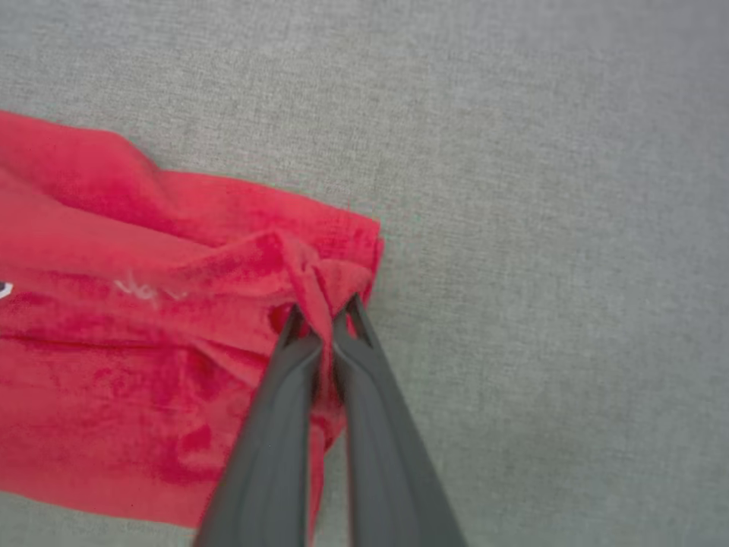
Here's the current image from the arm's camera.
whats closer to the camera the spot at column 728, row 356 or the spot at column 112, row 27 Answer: The spot at column 112, row 27
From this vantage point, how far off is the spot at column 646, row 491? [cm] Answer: 16 cm
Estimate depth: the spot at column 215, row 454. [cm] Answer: 13 cm
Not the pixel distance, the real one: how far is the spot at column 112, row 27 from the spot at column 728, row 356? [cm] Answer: 31 cm
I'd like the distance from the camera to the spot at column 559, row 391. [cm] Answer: 16 cm
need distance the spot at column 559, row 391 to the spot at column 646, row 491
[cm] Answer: 6 cm
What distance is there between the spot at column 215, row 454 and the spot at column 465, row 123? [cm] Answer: 17 cm
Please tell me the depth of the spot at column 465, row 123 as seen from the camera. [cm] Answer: 17 cm
